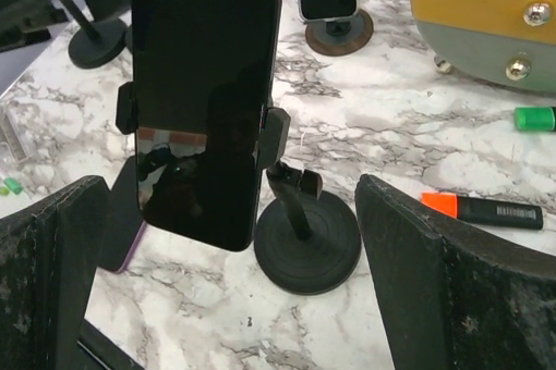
<question>Give me the side offset to the green-capped black marker @ [530, 119], measured from the fingertips. I need it in cm. Leave out the unit. Count right as positive.</question>
<answer>30.2</answer>
<question>If I wanted my jaws lined up with the black round-based phone stand @ [312, 266], how far would I slide sideways? I need it in cm. Leave out the unit. Use signs: + is right.</question>
<answer>7.2</answer>
<question>Where's the orange-capped black marker @ [469, 209] relative to the claw, left or right?</question>
<answer>right</answer>
<question>How far must I push the gripper forward so the fingertips line up with the black round-based phone stand @ [312, 266]? I need it in cm. Leave out the unit.</question>
<answer>9.0</answer>
<question>Tell me how far into the scene the orange-capped black marker @ [469, 209] sits, measured from the camera. I need it in cm. Leave out the unit.</question>
<answer>40.9</answer>
